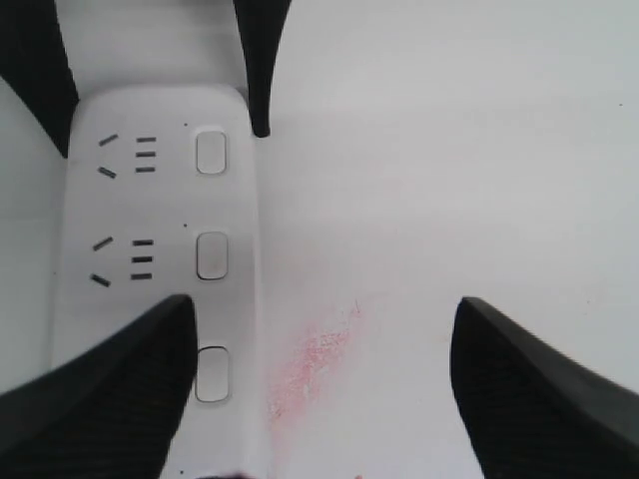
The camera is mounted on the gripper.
Identify whether the end effector should move up or down in the wrist image to point at the switch.
a: up
b: down
b

how far till the fingertips are even with the switch
a: 0.070 m
b: 0.027 m
c: 0.113 m
d: 0.044 m
d

Can you see if the switch is left of the fingertips?
a: No
b: Yes
b

